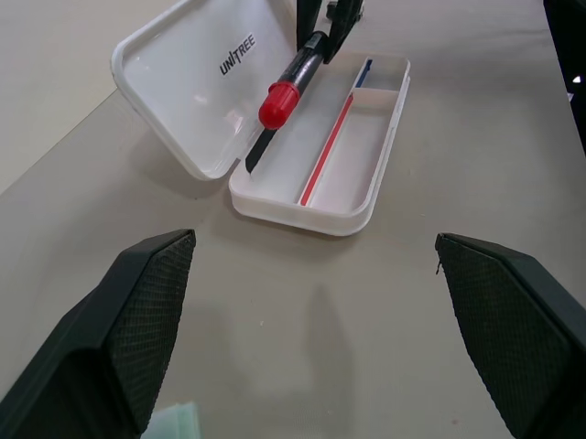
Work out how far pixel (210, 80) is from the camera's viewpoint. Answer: 0.231 meters.
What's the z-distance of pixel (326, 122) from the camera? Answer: 0.289 meters.
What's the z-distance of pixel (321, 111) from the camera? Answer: 0.298 meters.
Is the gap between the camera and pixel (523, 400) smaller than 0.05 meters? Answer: Nope.
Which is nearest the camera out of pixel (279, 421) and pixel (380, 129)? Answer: Pixel (279, 421).
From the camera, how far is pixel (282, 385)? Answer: 0.169 meters.
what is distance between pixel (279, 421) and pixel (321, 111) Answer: 0.229 meters.
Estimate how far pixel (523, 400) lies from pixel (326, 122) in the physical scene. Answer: 0.250 meters.
